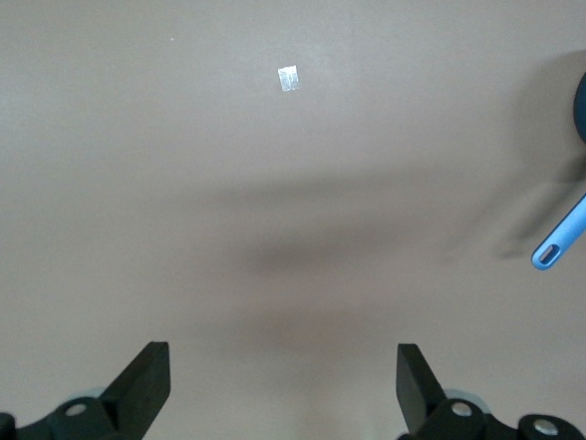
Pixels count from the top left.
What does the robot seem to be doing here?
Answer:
The gripper is open above a mostly bare surface, perhaps getting ready to pick something up.
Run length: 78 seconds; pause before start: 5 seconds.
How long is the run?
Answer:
The run is 78 seconds long.
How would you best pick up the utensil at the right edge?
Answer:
Grip it by its blue handle.
Determine whether the small white scrap located at column 287, row 77 is within 650 millimetres of the end-effector fingertips.
Answer:
Yes
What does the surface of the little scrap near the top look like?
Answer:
Shiny and pale, with uneven bright patches.
